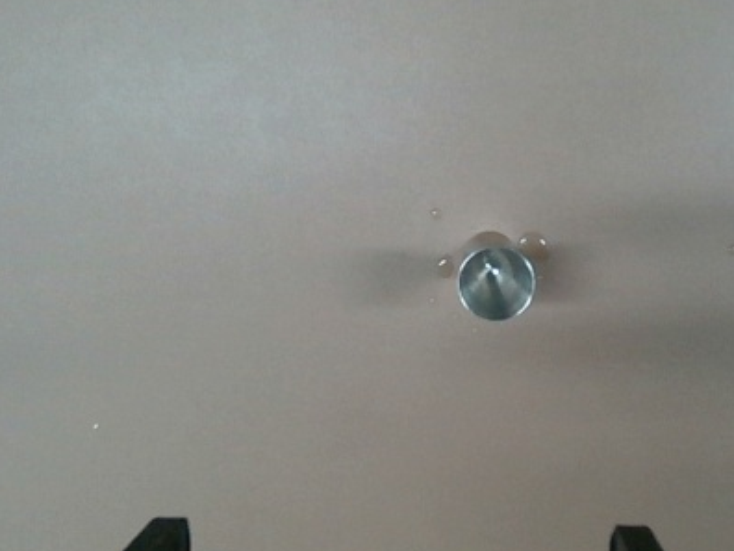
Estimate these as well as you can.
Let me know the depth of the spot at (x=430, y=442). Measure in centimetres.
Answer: The distance between the lens and the spot at (x=430, y=442) is 59.1 cm.
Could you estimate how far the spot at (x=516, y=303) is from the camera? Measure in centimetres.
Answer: The distance from the camera to the spot at (x=516, y=303) is 44.6 cm.
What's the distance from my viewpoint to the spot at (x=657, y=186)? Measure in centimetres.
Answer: From where the picture was taken, the spot at (x=657, y=186) is about 53.2 cm away.
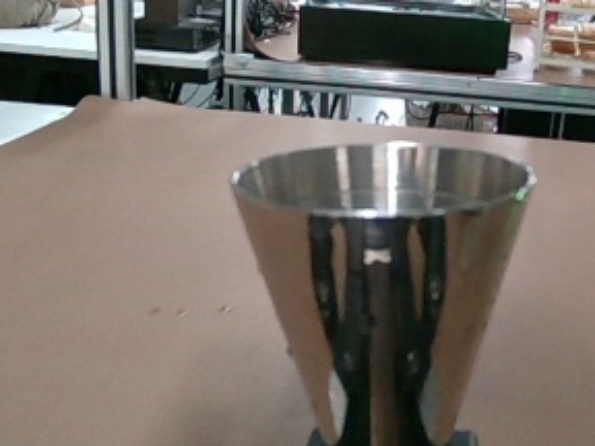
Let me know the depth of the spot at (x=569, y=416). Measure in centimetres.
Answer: The distance between the lens and the spot at (x=569, y=416) is 47.0 cm.
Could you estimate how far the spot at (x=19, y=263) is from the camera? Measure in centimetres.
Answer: The distance from the camera to the spot at (x=19, y=263) is 67.9 cm.
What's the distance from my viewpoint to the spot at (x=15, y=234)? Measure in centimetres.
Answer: From where the picture was taken, the spot at (x=15, y=234) is about 73.9 cm away.
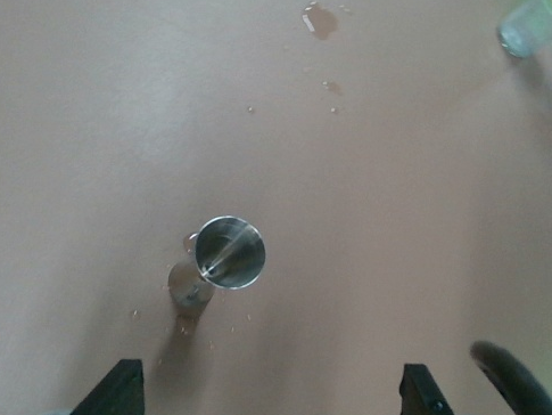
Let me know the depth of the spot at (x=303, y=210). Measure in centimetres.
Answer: The distance between the lens and the spot at (x=303, y=210) is 45.6 cm.
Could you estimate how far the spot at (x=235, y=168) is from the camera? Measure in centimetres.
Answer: The distance from the camera to the spot at (x=235, y=168) is 44.0 cm.
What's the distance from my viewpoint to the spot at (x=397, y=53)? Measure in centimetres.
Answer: From where the picture was taken, the spot at (x=397, y=53) is about 59.0 cm away.
